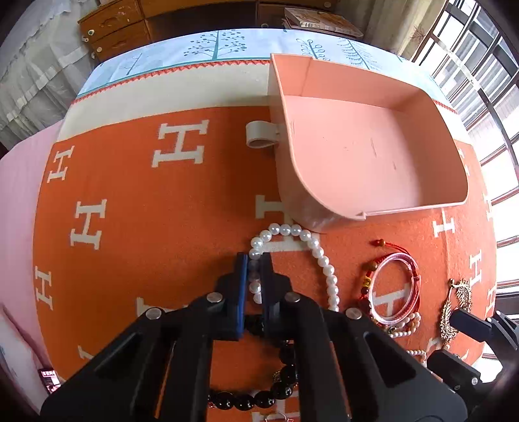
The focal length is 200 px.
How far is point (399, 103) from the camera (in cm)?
15.7
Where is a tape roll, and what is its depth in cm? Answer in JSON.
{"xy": [259, 135], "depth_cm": 12.0}
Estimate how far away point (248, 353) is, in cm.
10.9
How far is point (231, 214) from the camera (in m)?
0.137
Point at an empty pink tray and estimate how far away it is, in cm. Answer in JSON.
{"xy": [373, 156], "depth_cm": 15.0}
